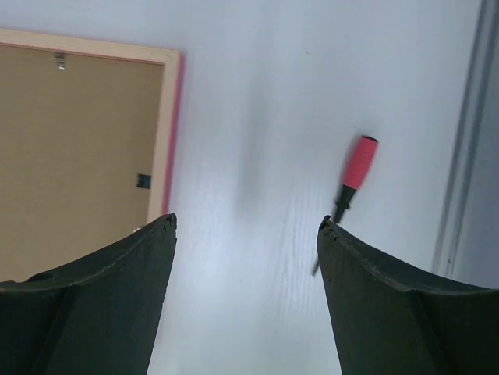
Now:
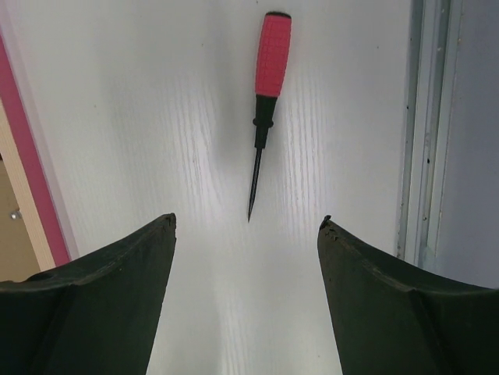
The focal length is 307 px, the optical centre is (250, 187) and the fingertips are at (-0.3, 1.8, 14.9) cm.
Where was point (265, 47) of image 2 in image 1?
[355, 156]
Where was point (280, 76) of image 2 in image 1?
[362, 176]
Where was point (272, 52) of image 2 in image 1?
[359, 160]
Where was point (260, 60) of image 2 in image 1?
[350, 164]
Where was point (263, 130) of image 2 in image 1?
[341, 209]
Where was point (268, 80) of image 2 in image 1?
[353, 177]
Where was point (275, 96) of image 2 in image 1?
[355, 189]
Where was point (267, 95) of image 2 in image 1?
[350, 187]
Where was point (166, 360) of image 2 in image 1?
out of view
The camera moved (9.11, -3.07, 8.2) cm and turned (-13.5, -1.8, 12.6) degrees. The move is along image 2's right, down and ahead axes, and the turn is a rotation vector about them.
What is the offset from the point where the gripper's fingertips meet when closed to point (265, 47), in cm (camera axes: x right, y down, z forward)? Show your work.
In image 1: (355, 156)
Lens distortion: small
With the camera's turn undone = (355, 156) rotated by (13.5, 1.8, -12.6) degrees = (355, 54)
Disparity in x = 355 − 265 = 90 px
Pixels from centre = 355 − 250 = 105 px
Depth = (focal length × move right − pixels from centre × move ahead) ÷ disparity = (307 × 9.11 − 105 × 8.2) ÷ 90 = (2796.77 − 861) ÷ 90 = 1935.77 ÷ 90 = 21.5 cm
Right of the camera = (x − centre x) × depth ÷ focal length = (265 − 250) × 21.5 ÷ 307 = 1.1 cm
Down from the camera = (y − centre y) × depth ÷ focal length = (47 − 187) × 21.5 ÷ 307 = -9.8 cm
Offset = (right, down, depth) − fingertips = (1.1, -9.8, 21.5) − (-0.3, 1.8, 14.9) = (1.4, -11.6, 6.6) cm
Between the fingers? no
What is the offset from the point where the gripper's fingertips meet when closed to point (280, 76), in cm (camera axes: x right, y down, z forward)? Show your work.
In image 1: (362, 176)
Lens distortion: small
With the camera's turn undone = (362, 176) rotated by (13.5, 1.8, -12.6) degrees = (365, 74)
Disparity in x = 365 − 280 = 85 px
Pixels from centre = 365 − 250 = 115 px
Depth = (focal length × move right − pixels from centre × move ahead) ÷ disparity = (307 × 9.11 − 115 × 8.2) ÷ 85 = (2796.77 − 943) ÷ 85 = 1853.77 ÷ 85 = 21.8 cm
Right of the camera = (x − centre x) × depth ÷ focal length = (280 − 250) × 21.8 ÷ 307 = 2.1 cm
Down from the camera = (y − centre y) × depth ÷ focal length = (76 − 187) × 21.8 ÷ 307 = -7.9 cm
Offset = (right, down, depth) − fingertips = (2.1, -7.9, 21.8) − (-0.3, 1.8, 14.9) = (2.4, -9.7, 6.9) cm
Between the fingers? no
